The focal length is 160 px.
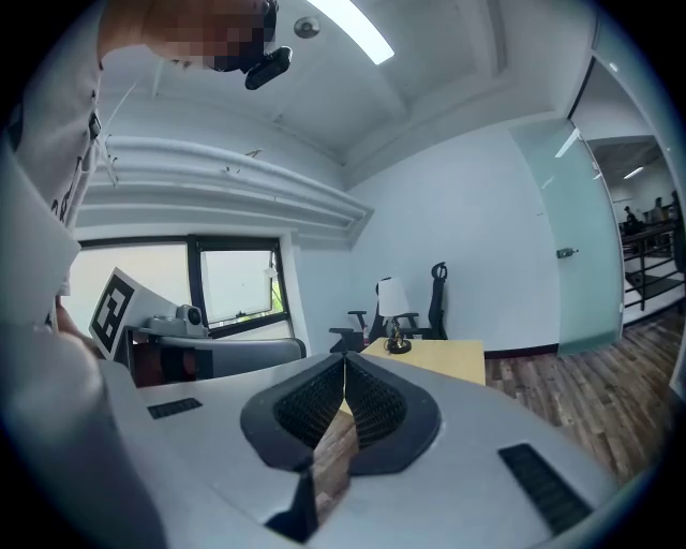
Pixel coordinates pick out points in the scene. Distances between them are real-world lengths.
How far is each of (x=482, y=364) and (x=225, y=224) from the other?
190.6cm

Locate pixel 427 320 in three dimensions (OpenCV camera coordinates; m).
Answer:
(0.964, 0.540, 1.721)

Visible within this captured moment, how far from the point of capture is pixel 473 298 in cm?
138.7

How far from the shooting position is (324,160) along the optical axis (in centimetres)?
221.3

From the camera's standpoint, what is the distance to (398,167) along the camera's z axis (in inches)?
71.09

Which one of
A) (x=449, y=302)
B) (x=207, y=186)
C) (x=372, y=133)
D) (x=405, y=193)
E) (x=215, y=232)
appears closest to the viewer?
(x=207, y=186)

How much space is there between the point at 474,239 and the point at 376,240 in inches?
45.24

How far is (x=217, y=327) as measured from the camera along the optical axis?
124.5 centimetres

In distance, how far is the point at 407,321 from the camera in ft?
5.912

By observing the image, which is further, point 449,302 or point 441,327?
point 449,302

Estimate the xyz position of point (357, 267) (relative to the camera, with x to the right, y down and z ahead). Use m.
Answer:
(0.195, -0.087, 2.328)

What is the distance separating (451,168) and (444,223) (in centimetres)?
63.2

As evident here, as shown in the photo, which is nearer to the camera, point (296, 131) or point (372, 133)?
point (296, 131)

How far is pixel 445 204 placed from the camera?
149.9cm

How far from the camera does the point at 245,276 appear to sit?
1.651 metres

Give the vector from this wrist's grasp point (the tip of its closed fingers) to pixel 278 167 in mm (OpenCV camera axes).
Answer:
(-496, -862, 955)

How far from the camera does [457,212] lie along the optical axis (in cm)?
142.9

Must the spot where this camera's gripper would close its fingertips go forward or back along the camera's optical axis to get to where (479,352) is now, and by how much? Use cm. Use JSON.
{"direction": "forward", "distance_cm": 43.7}

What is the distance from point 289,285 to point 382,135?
2435 mm

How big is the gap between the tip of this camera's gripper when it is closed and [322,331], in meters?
1.822

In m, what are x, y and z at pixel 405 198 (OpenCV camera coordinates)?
(0.746, -0.903, 1.789)

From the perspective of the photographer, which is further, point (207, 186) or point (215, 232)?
point (215, 232)

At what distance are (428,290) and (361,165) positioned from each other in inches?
78.06

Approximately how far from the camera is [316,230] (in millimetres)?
1979

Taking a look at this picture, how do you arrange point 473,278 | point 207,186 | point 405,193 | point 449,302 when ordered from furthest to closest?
1. point 405,193
2. point 449,302
3. point 473,278
4. point 207,186

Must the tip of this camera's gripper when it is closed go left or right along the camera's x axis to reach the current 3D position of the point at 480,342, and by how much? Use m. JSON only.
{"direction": "right", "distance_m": 0.667}

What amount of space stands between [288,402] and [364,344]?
1764 millimetres
